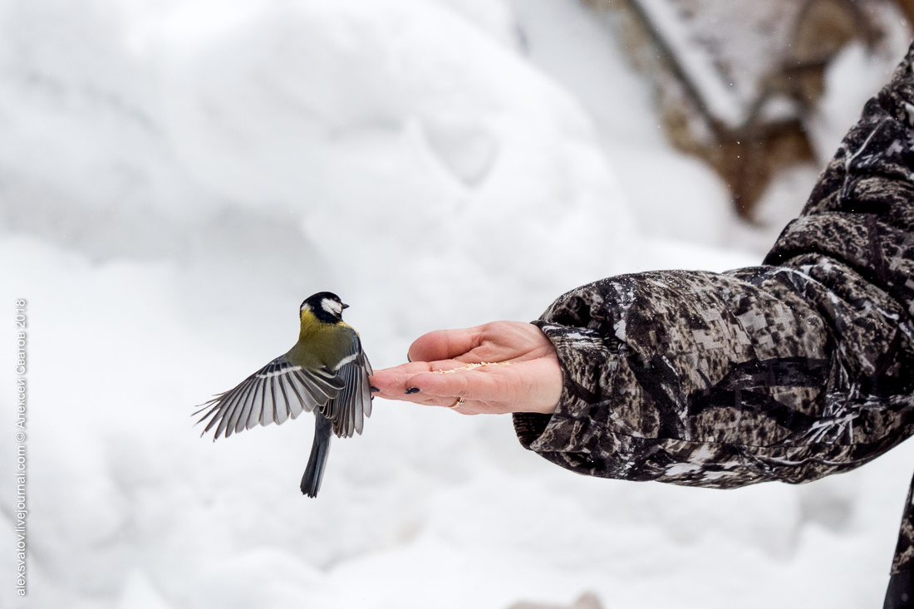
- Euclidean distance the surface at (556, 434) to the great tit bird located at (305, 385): 21.4 cm
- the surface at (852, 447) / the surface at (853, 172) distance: 27.7 cm
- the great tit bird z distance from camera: 69.5 cm
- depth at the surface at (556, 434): 70.3 cm
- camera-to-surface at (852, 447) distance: 75.2 cm
